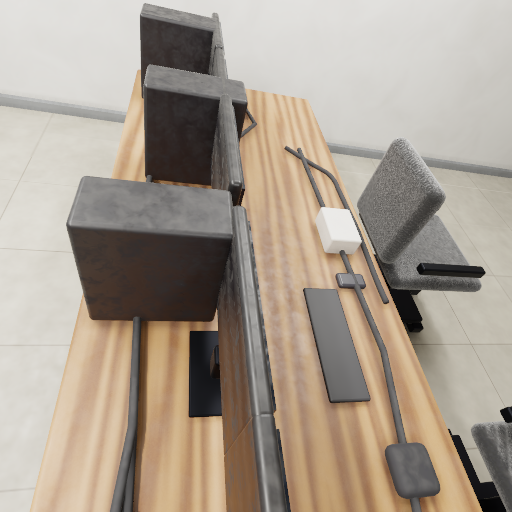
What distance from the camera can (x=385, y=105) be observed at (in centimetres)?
326.2

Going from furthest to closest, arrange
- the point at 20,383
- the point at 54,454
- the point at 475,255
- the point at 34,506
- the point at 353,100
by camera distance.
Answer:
1. the point at 353,100
2. the point at 475,255
3. the point at 20,383
4. the point at 54,454
5. the point at 34,506

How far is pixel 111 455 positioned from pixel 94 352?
281mm

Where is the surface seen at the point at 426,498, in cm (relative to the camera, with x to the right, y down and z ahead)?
(46.4, 66.0, 94.8)

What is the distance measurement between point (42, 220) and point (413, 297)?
253.5cm

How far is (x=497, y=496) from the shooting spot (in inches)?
58.33

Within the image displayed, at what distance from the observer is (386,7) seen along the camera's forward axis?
104.10 inches

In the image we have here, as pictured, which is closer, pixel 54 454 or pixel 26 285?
pixel 54 454

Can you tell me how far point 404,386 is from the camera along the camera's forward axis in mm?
1154

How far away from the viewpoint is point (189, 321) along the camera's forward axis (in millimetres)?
1120

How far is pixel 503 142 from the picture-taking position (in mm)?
3745

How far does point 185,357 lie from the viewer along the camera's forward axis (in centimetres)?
105.1

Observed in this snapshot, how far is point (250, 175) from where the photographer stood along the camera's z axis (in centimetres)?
171.8

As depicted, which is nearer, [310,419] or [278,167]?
[310,419]

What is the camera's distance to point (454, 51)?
295.1cm

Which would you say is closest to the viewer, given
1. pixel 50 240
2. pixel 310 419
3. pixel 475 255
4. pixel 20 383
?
pixel 310 419

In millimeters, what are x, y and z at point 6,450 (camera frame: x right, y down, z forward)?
(-1011, 788, 1411)

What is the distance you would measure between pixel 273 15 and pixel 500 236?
9.064 feet

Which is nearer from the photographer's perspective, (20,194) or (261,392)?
(261,392)

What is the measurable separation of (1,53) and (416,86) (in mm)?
3396

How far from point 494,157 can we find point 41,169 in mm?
4448

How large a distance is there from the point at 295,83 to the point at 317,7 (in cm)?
56.3

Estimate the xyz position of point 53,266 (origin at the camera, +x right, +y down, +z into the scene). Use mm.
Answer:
(-1161, 60, 1997)
